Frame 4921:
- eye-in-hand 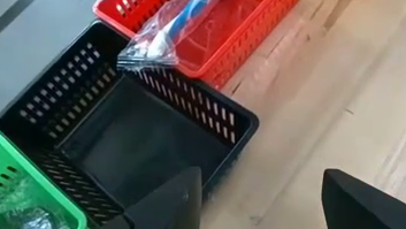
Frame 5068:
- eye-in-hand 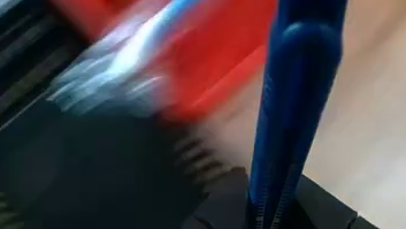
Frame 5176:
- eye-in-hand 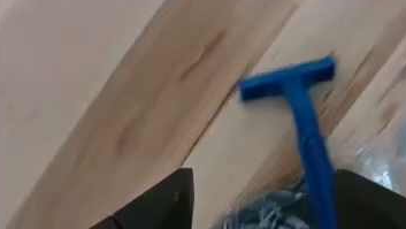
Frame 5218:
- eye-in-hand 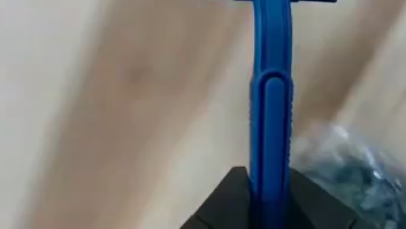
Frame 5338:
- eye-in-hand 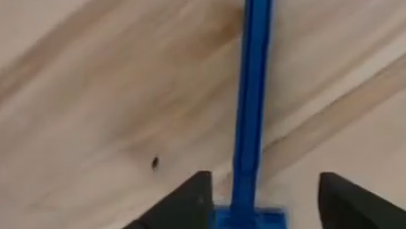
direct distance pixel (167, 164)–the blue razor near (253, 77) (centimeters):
5.3
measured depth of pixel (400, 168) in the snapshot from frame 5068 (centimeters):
19.9
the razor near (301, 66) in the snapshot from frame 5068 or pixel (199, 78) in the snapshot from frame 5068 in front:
razor near (301, 66) in the snapshot from frame 5068
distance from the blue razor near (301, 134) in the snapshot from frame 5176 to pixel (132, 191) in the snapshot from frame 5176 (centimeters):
7.3
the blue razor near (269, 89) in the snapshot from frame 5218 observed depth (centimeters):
8.2
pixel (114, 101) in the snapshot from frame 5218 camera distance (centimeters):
13.4
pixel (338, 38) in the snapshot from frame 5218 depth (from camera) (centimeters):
12.1
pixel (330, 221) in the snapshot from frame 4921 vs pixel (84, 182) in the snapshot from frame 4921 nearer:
pixel (330, 221) in the snapshot from frame 4921
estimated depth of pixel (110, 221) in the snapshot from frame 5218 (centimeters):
14.8
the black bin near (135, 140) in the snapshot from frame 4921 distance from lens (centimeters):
29.9
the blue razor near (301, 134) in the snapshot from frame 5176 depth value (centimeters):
13.8
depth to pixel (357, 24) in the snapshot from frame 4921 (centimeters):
30.4
